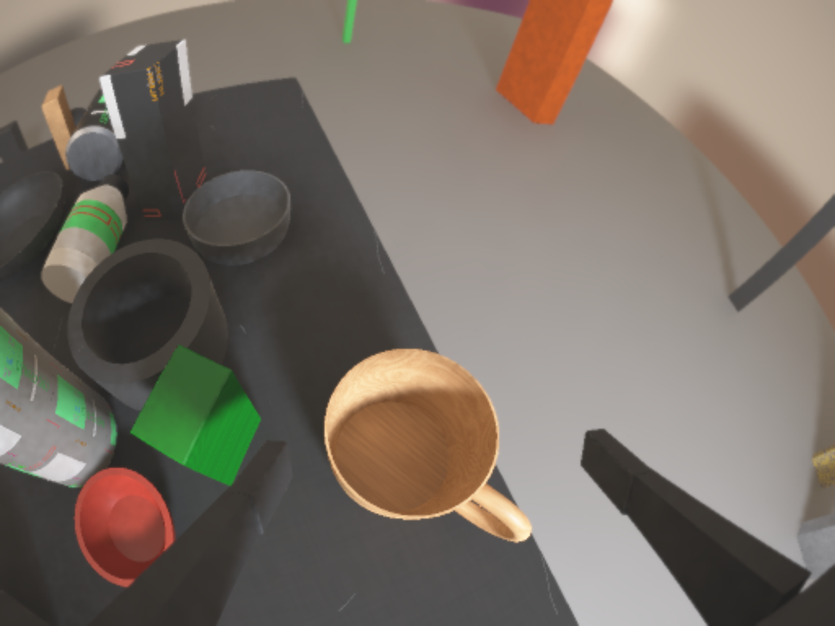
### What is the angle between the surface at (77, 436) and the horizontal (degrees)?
90

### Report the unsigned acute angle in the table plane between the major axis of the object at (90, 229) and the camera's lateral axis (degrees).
82

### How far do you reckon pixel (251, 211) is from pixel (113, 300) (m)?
0.14

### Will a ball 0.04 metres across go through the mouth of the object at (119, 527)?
yes

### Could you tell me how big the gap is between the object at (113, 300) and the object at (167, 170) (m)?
0.07

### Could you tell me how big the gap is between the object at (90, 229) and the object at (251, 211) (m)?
0.06

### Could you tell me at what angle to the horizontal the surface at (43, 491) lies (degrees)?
0

